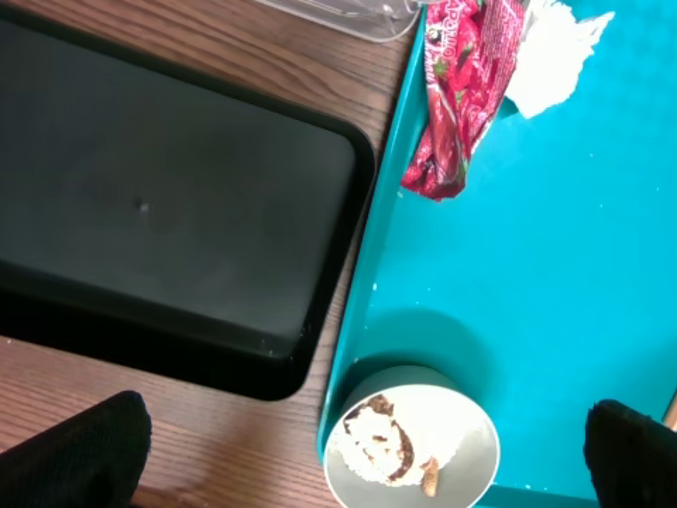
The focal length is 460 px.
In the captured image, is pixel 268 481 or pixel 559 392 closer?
pixel 559 392

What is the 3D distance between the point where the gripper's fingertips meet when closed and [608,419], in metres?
0.05

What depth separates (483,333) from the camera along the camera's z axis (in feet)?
1.09

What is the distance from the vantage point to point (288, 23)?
0.28 meters

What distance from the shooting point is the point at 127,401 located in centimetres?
9.1

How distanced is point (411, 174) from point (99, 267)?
0.716 ft

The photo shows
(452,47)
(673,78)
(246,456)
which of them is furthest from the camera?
(246,456)

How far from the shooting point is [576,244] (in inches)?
12.34

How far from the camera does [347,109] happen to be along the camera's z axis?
0.29m

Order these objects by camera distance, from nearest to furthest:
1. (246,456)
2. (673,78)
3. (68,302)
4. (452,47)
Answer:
(452,47)
(673,78)
(68,302)
(246,456)

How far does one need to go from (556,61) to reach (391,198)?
0.412 ft

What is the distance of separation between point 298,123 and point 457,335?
7.35 inches

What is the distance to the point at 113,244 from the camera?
315 mm

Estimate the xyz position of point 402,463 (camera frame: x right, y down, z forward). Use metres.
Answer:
(0.047, 0.154, 0.332)

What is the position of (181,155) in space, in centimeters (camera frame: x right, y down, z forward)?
(-9.9, -6.2, 29.8)

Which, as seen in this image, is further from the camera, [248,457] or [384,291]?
[248,457]

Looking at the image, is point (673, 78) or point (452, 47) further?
point (673, 78)

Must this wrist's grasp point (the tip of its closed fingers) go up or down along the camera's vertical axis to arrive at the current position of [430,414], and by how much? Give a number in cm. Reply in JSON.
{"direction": "down", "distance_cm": 8.5}

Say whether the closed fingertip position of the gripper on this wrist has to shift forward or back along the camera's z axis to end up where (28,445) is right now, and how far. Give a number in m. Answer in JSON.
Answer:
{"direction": "back", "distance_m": 0.024}

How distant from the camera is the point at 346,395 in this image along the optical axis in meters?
0.35

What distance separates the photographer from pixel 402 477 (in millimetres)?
337

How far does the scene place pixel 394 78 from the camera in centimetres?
28.4

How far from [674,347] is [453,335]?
0.583ft

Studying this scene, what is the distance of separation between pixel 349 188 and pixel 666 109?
0.22 metres

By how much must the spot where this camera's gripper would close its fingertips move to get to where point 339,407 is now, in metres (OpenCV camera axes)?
(-0.005, 0.083, 0.256)

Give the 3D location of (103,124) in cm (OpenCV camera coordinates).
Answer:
(-14.5, -8.0, 29.2)

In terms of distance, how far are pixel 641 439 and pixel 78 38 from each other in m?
0.33
